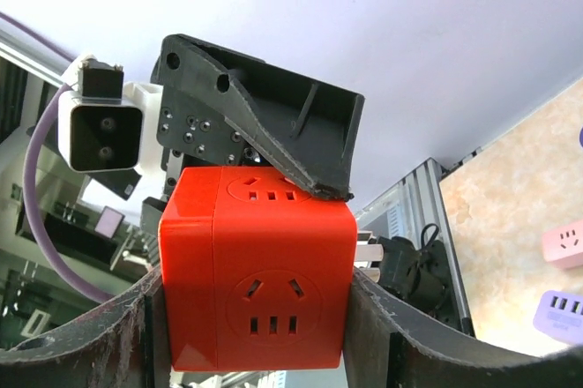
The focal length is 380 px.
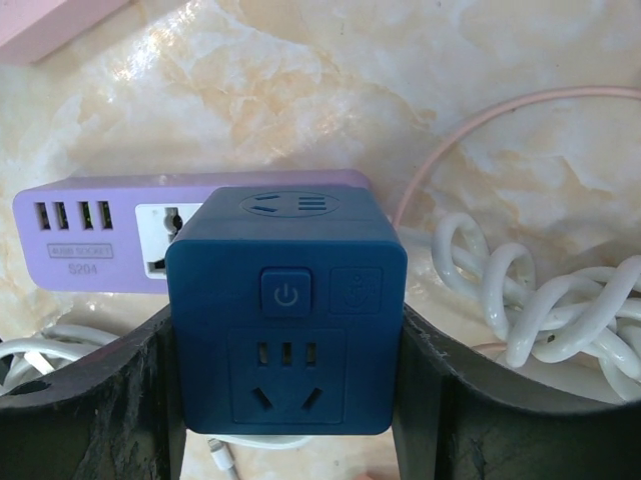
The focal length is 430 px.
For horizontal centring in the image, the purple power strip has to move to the right.
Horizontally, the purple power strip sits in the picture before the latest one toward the right.
